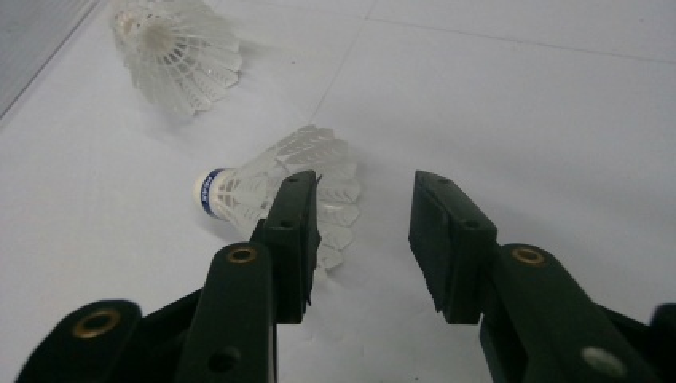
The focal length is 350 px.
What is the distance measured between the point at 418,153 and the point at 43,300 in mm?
221

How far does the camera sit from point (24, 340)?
0.19 m

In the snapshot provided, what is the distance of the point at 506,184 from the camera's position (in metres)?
0.16

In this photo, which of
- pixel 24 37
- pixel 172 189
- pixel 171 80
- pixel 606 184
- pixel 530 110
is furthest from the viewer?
pixel 24 37

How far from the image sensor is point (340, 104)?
196 mm

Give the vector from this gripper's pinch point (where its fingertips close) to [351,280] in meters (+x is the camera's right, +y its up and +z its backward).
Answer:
(-0.002, -0.034, -0.044)

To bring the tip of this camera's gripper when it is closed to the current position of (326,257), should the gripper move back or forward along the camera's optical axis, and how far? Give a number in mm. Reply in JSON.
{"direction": "forward", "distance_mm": 51}

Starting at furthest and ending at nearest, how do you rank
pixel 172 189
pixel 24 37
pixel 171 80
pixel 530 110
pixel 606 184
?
pixel 24 37 > pixel 171 80 > pixel 172 189 > pixel 530 110 > pixel 606 184

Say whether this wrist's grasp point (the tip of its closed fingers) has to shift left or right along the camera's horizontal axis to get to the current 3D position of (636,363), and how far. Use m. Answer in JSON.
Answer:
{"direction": "right", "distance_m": 0.032}

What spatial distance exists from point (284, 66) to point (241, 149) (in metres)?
0.06

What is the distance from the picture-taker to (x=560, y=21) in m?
0.18

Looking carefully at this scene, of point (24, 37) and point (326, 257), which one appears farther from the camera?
point (24, 37)

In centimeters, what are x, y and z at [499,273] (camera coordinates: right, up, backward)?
(3.2, -1.6, -6.8)

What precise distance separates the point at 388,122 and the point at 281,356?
0.12 m

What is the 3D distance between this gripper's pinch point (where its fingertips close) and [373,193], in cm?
5.9

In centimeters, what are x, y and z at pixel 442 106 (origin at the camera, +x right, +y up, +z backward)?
(5.5, 4.4, -18.1)

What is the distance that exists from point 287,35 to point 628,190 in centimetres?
20.4

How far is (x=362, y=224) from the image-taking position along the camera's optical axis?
16.6 cm

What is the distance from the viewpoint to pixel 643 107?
0.16m

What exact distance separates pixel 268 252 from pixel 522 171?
132 mm

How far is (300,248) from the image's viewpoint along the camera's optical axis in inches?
3.03

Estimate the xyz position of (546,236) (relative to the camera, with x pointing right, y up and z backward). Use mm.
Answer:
(88, -19, -145)

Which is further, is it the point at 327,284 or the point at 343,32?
the point at 343,32

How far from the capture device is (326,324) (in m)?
0.15

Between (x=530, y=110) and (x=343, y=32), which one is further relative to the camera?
(x=343, y=32)

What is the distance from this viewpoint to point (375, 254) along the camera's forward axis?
0.16 meters

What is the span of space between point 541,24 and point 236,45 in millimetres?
183
